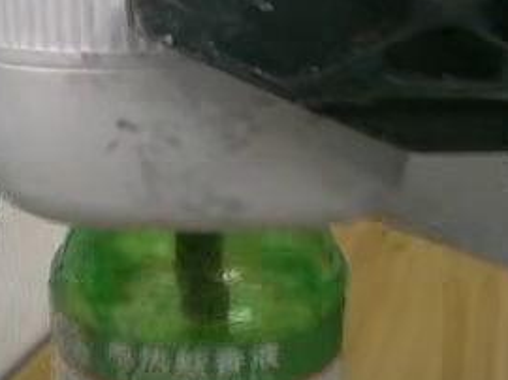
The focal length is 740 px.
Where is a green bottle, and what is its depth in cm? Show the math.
Location: (198, 339)
Edges: (58, 358), (338, 362)
Size in pixels = √((338 − 58)² + (362 − 358)²) = 280 px
Real size ≈ 3.7 cm
Distance from the camera = focal length × real size / size in pixels = 740 × 3.7 / 280 = 9.8 cm
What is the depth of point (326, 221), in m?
0.077
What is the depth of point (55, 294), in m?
0.097
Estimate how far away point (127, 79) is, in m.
0.071
